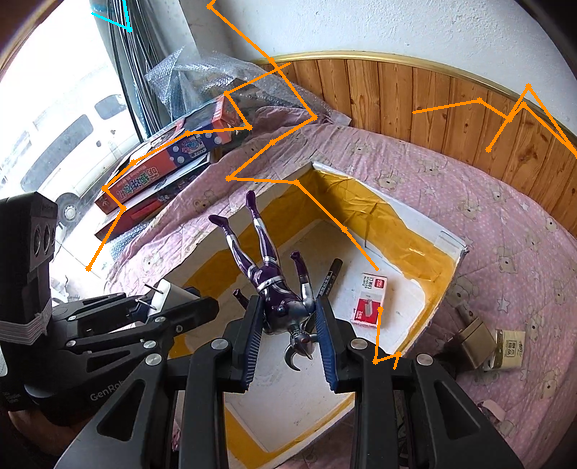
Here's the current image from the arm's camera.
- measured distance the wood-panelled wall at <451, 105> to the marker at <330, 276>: 47.3 centimeters
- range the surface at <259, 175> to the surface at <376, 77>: 39.4 centimeters
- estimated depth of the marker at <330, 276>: 29.8 centimeters
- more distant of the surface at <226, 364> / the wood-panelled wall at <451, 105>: The wood-panelled wall at <451, 105>
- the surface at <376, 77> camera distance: 40.2 centimeters
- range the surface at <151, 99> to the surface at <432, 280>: 101.2 centimeters
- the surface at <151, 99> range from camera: 60.6 centimeters
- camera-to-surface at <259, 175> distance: 49.9 centimeters
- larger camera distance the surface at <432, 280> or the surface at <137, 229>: The surface at <137, 229>
